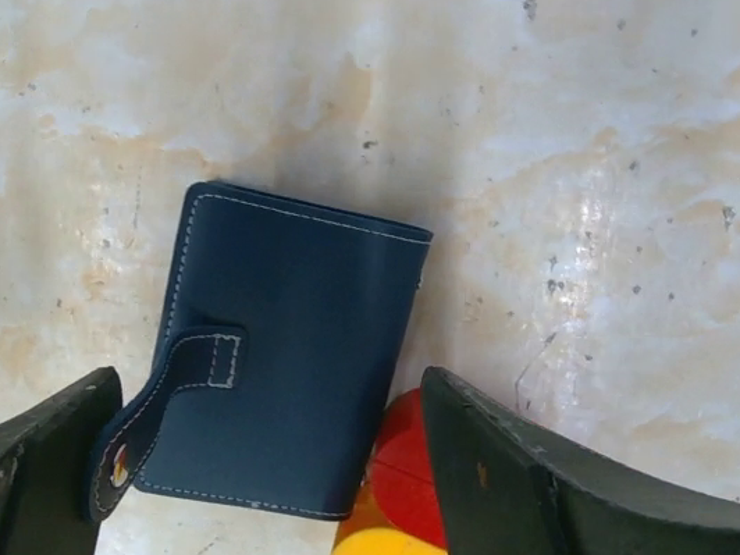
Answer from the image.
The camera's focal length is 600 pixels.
Q: Is the gripper to the left of the navy card holder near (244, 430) in the image?
(a) No
(b) Yes
A: (a) No
Q: How far must the end effector move forward until its tips are level with the navy card holder?
A: 15 millimetres
